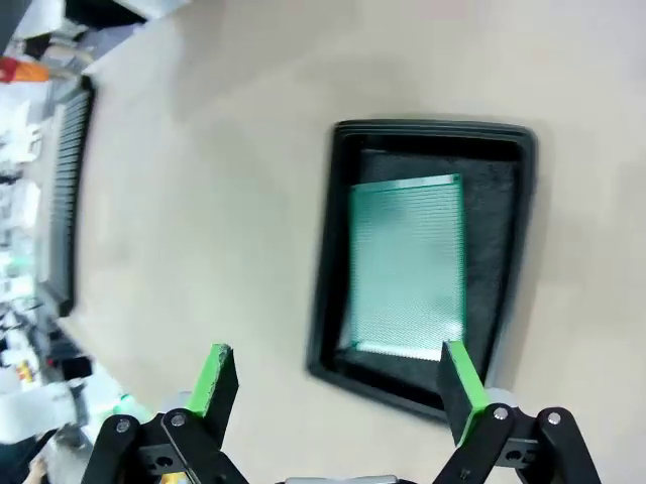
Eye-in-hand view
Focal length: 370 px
<question>which one closer to camera, point [310, 351] or point [481, 263]?</question>
<answer>Point [481, 263]</answer>
<question>which one closer to camera, point [51, 55] or point [605, 320]?</question>
<answer>Point [605, 320]</answer>
<question>which one closer to camera, point [579, 387] or point [370, 425]?</question>
<answer>Point [579, 387]</answer>
<question>Camera-to-point [403, 244] range?</question>
<answer>23.6 cm</answer>
<question>Measure point [310, 351] to point [51, 55], straight line.</question>
<answer>420.2 cm</answer>
<question>I'm wondering how far point [481, 263] is from point [579, 387].</question>
<answer>10.7 cm</answer>
